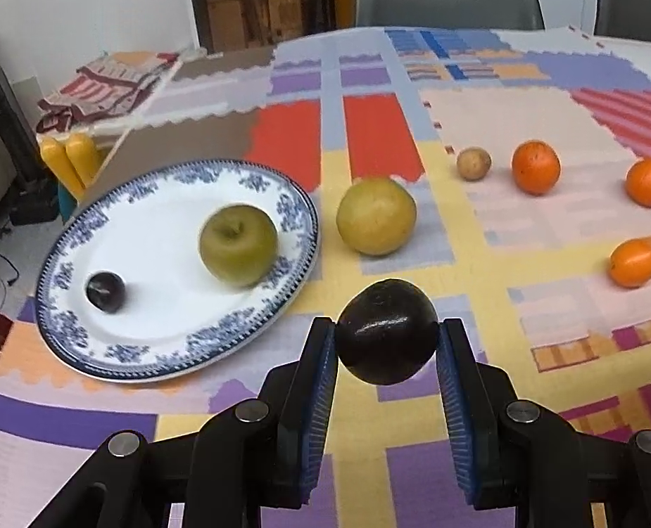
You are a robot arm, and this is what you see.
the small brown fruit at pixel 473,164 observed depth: 0.311m
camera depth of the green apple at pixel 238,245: 0.239m
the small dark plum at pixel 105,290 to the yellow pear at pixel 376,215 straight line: 0.177m
